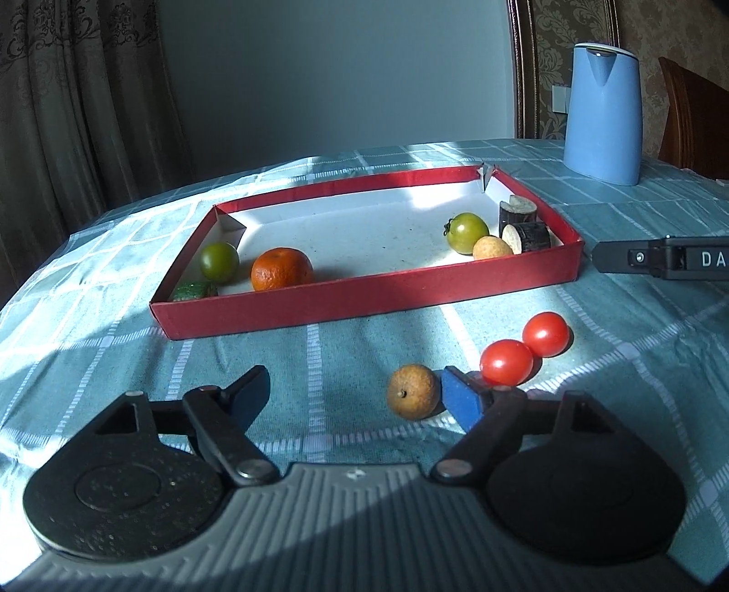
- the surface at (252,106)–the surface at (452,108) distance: 70 cm.
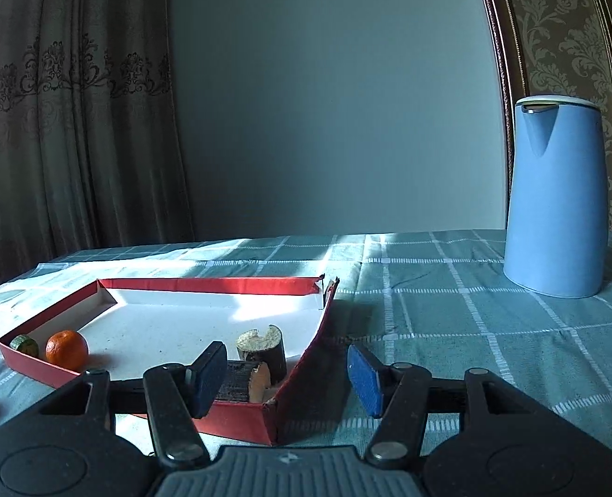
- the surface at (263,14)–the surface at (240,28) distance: 11 cm.
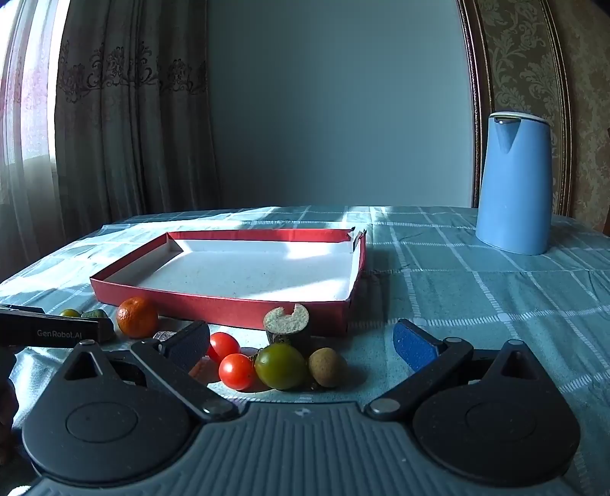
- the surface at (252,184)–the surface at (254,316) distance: 121 cm.
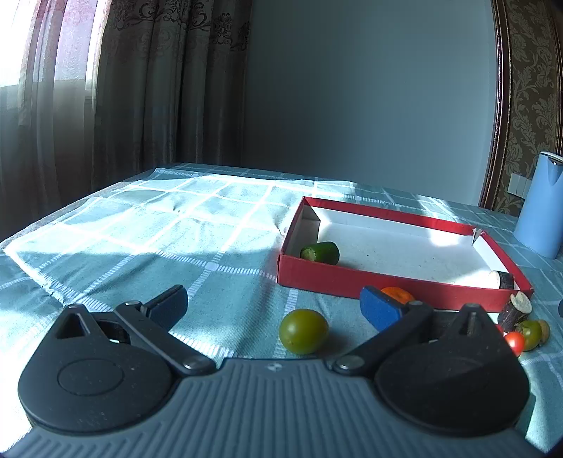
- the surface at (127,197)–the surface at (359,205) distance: 40 cm.
